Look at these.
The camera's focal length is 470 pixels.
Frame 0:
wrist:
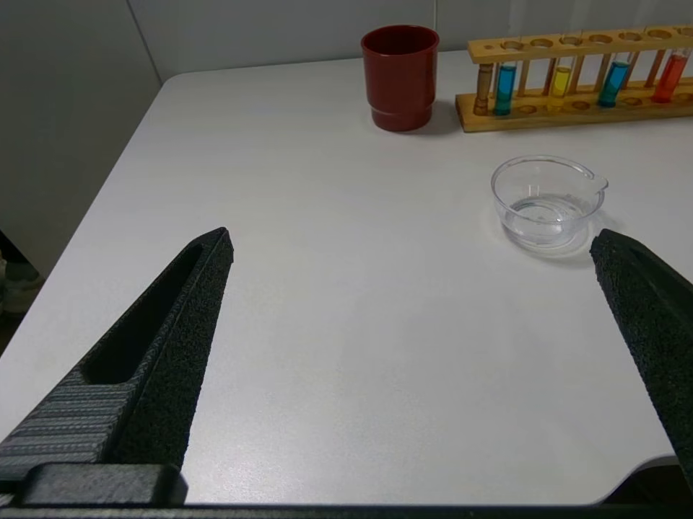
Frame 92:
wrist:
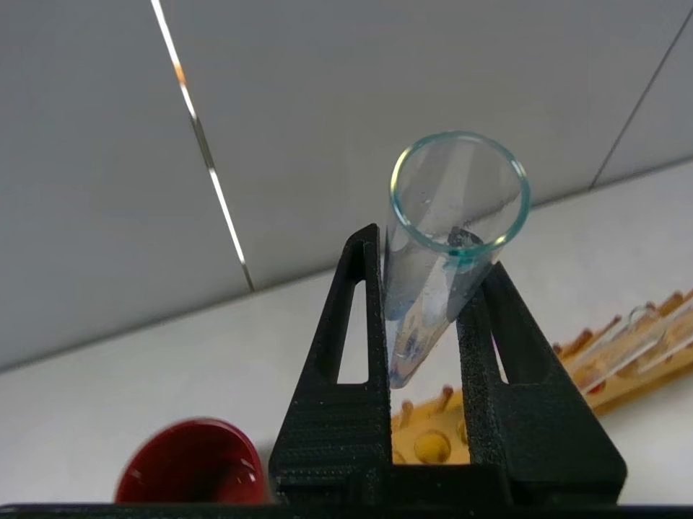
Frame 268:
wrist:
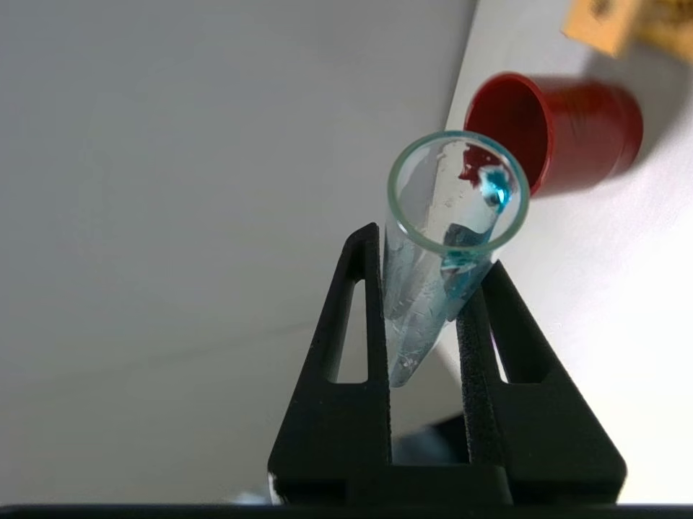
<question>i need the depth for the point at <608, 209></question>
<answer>323 millimetres</answer>
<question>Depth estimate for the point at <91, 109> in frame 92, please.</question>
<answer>272 millimetres</answer>
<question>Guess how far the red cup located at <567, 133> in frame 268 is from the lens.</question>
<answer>256 millimetres</answer>
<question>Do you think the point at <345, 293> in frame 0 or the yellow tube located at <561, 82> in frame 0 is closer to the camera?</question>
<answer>the point at <345, 293> in frame 0</answer>
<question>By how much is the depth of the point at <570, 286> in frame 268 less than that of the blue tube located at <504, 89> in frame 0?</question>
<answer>104 millimetres</answer>
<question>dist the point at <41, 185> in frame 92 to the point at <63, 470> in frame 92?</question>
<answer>218 millimetres</answer>
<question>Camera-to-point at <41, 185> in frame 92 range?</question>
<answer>297 millimetres</answer>
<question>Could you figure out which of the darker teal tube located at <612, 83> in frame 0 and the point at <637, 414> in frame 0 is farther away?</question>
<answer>the darker teal tube located at <612, 83> in frame 0</answer>
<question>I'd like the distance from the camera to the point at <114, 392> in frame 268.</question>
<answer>562 millimetres</answer>
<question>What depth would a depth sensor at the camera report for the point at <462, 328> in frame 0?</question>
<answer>329 millimetres</answer>
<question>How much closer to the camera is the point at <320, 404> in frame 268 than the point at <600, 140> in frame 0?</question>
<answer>376 millimetres</answer>
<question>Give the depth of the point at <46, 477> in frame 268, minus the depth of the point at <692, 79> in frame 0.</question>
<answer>115 millimetres</answer>
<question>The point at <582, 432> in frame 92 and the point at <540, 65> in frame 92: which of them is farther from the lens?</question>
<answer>the point at <540, 65> in frame 92</answer>
